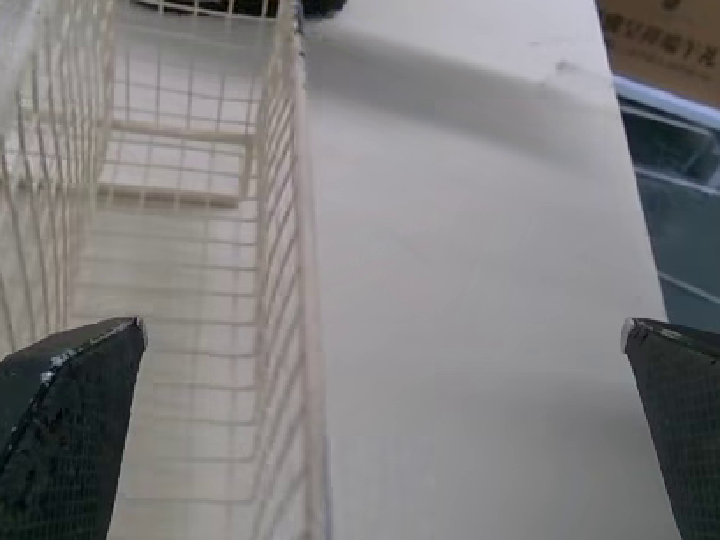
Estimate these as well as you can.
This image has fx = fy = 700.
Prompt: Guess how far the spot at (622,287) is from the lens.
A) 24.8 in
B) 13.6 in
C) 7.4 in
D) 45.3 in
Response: B)

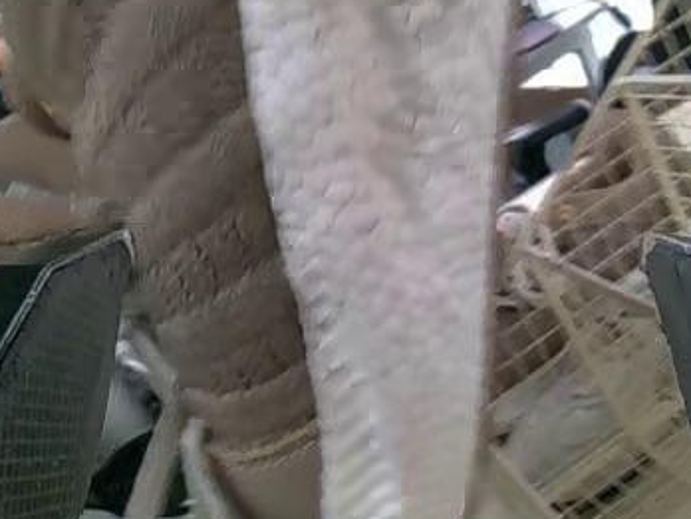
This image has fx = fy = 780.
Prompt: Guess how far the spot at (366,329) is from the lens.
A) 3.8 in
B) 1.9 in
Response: A)

